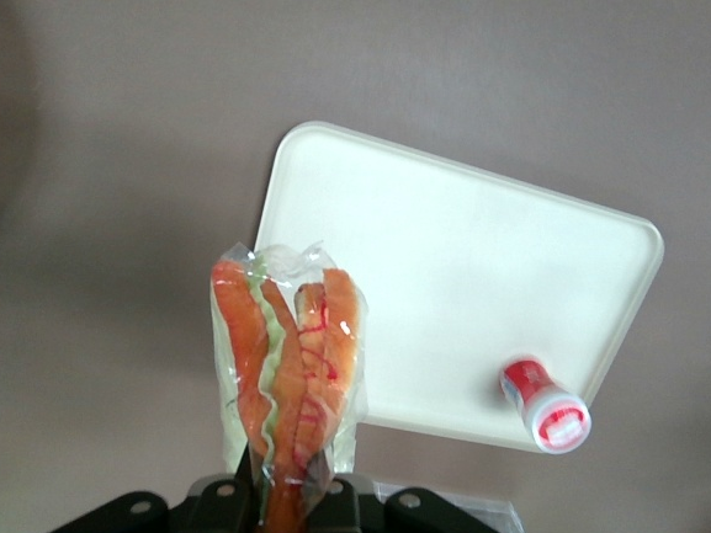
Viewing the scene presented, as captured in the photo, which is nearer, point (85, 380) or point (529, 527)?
point (85, 380)

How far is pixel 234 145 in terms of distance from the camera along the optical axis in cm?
39.9

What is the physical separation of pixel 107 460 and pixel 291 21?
17.56 inches

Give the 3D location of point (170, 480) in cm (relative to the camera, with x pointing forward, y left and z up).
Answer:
(48.7, 19.2, -22.3)

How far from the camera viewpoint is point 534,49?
40.2 cm

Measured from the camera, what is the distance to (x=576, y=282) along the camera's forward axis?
0.468m

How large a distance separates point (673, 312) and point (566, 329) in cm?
11.8

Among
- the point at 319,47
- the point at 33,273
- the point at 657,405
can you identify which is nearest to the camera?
the point at 319,47

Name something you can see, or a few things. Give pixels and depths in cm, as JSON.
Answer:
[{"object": "sandwich", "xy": [287, 361], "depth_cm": 12.7}]

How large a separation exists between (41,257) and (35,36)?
0.174 meters

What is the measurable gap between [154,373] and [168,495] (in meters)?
0.145

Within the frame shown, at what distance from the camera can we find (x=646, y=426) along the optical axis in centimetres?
53.3

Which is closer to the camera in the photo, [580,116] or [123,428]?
[580,116]

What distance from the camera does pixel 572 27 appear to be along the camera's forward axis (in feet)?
1.311

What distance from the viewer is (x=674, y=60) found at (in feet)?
1.365

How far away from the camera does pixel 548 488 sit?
54.5 centimetres

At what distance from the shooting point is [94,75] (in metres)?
0.372

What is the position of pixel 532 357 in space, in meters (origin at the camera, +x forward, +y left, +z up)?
(0.488, -0.182, -0.094)
